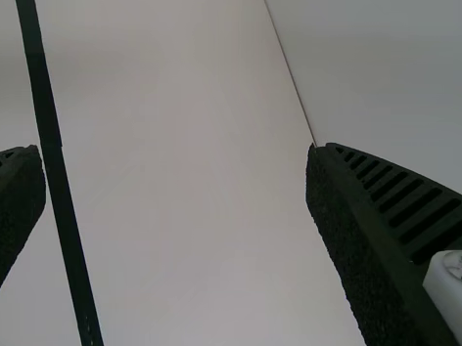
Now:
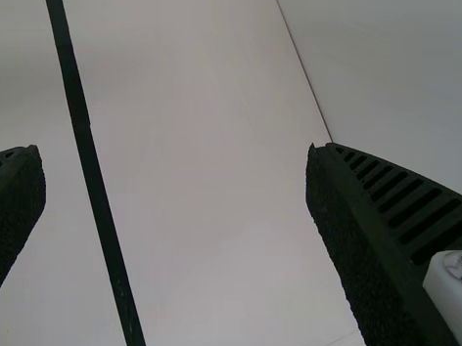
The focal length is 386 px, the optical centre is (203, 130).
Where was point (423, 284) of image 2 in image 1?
on the gripper
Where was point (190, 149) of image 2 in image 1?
[168, 168]
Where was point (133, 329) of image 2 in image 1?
out of view
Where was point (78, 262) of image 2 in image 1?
[40, 293]
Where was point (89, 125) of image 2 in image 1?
[59, 140]
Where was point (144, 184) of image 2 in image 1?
[117, 206]
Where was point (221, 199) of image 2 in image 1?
[199, 224]
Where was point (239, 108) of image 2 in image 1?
[221, 126]
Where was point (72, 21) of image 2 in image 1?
[45, 25]
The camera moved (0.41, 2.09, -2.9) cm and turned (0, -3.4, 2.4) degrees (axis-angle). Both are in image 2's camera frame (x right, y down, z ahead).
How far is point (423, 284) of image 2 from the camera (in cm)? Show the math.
Match in image 1: it moves with the camera, so can't triangulate
Depth by eye ≈ 6.3 cm
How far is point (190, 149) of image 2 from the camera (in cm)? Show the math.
Match in image 1: (168, 168)
Lens distortion: small
Without the rotation = (168, 168) rotated by (0, 3.4, -2.4) degrees = (193, 169)
Shift in y = 169 - 149 = 20 px
Pixels from centre = 169 - 130 = 39 px
Depth = (focal length × move down - pixels from centre × move ahead) / shift = (386 × 2.09 - 39 × (-2.9)) / 20 = (806.74 - (-113.1)) / 20 = 919.84 / 20 = 46.0 cm
